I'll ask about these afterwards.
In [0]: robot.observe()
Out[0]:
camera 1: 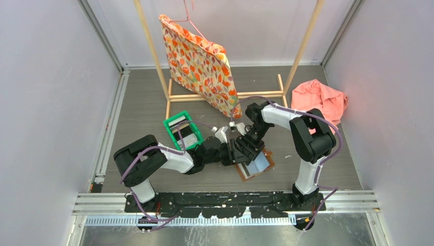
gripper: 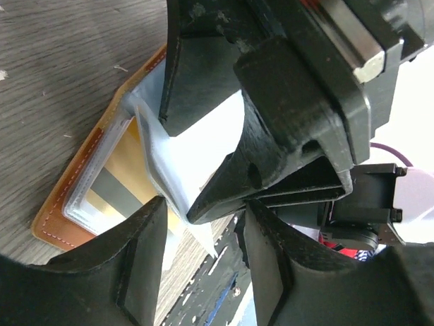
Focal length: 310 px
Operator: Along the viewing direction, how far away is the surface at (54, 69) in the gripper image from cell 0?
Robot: 0.133 m
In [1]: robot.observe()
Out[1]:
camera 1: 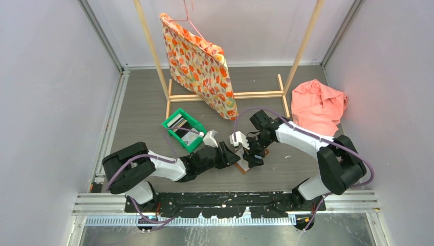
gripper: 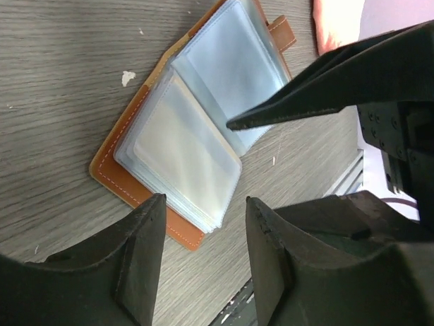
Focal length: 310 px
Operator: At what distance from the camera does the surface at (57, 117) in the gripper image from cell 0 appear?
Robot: 0.137 m
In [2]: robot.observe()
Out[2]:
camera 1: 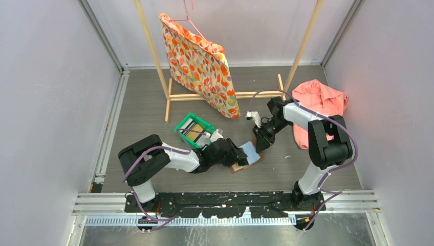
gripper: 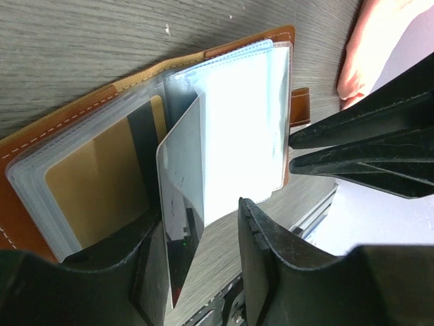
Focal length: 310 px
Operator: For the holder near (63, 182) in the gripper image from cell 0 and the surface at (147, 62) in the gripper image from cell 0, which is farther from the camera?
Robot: The surface at (147, 62) in the gripper image from cell 0
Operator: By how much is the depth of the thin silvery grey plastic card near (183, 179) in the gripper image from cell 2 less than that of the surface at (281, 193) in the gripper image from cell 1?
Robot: 0.191 m
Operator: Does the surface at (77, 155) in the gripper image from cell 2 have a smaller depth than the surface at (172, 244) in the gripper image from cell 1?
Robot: Yes
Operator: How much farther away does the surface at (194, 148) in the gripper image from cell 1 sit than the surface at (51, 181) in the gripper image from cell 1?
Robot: 0.054 m
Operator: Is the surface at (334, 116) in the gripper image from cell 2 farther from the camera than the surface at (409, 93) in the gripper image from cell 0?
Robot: No
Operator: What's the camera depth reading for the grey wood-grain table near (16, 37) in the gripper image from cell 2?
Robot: 0.081 m
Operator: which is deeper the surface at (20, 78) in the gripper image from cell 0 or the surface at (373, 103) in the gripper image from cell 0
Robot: The surface at (20, 78) in the gripper image from cell 0
